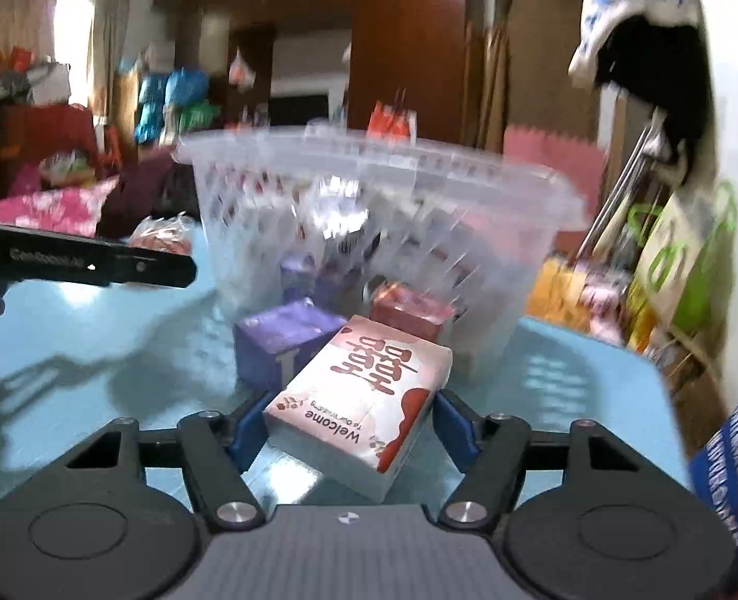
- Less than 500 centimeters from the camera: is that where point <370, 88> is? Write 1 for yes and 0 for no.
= 1
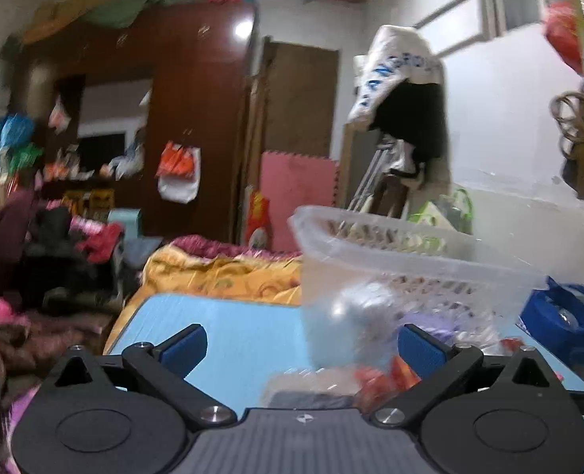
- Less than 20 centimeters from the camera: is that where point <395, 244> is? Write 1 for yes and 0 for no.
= 0
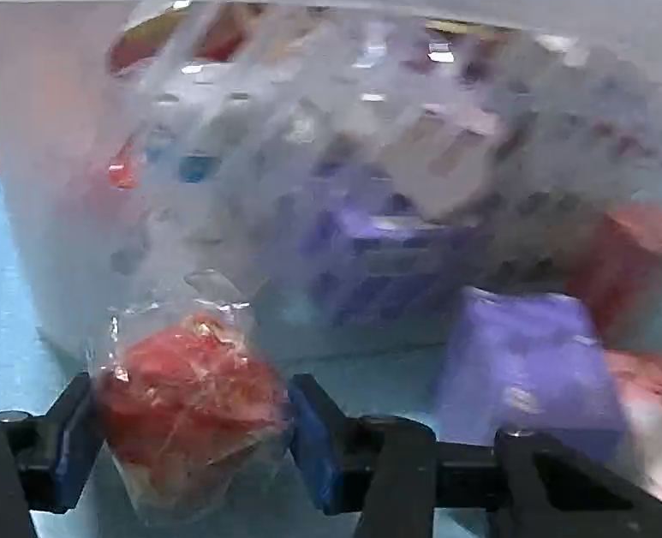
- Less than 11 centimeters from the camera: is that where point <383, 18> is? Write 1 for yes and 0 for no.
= 0
